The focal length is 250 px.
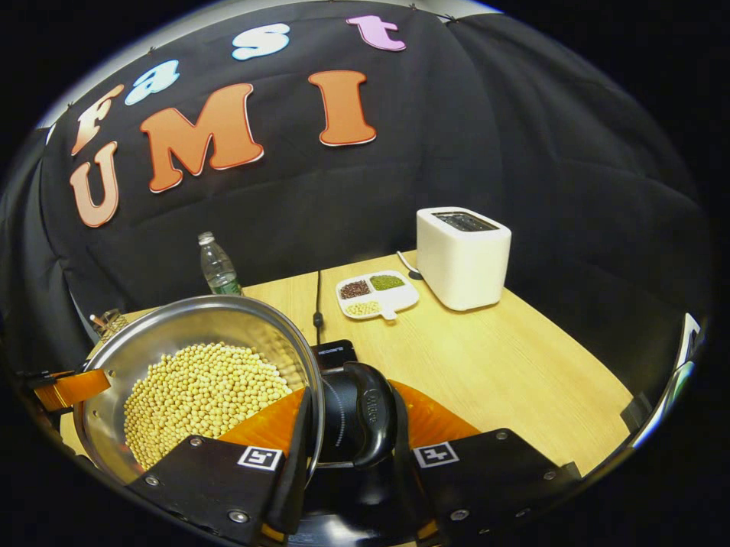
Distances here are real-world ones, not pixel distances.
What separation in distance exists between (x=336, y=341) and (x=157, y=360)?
240mm

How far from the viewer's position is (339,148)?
549 millimetres

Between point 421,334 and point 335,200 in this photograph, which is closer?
point 421,334

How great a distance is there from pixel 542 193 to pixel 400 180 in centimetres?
49.1

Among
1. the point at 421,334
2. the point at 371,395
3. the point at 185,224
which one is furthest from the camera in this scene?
the point at 185,224

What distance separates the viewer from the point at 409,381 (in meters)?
0.290

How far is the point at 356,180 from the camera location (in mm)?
601

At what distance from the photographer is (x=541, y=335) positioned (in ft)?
1.013

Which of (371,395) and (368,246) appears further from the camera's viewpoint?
(368,246)

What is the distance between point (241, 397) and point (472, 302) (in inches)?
14.40

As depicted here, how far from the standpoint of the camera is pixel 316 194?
590 mm

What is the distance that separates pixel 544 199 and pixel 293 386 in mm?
874

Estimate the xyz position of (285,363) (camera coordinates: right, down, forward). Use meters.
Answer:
(-0.066, 0.086, 0.185)

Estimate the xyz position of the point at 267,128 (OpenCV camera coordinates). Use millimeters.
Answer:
(-233, -414, 472)

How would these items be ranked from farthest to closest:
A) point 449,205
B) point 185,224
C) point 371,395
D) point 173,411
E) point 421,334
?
1. point 449,205
2. point 185,224
3. point 421,334
4. point 173,411
5. point 371,395

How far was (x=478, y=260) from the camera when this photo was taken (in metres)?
0.338

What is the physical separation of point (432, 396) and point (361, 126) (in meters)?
0.676

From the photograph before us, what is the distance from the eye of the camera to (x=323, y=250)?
2.187 feet

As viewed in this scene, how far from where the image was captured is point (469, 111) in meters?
0.574

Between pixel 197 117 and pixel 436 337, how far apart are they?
78.6 centimetres

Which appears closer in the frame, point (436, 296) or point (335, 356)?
point (335, 356)

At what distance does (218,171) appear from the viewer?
0.484 m

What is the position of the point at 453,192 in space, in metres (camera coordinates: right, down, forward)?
(0.280, -0.284, 0.690)
